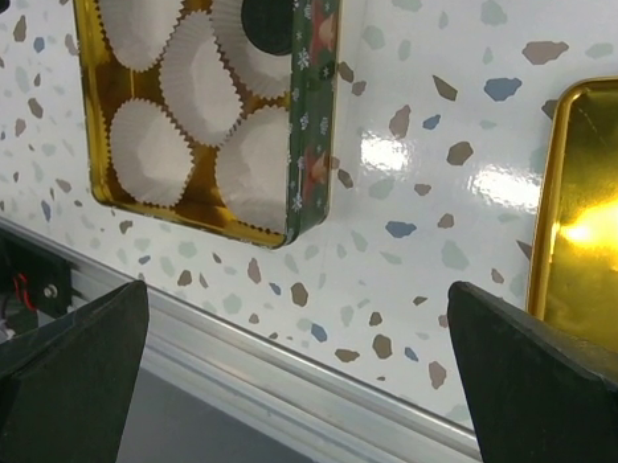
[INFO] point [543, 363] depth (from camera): 9.1 centimeters
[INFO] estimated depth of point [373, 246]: 34.5 centimeters
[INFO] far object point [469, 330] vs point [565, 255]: Point [565, 255]
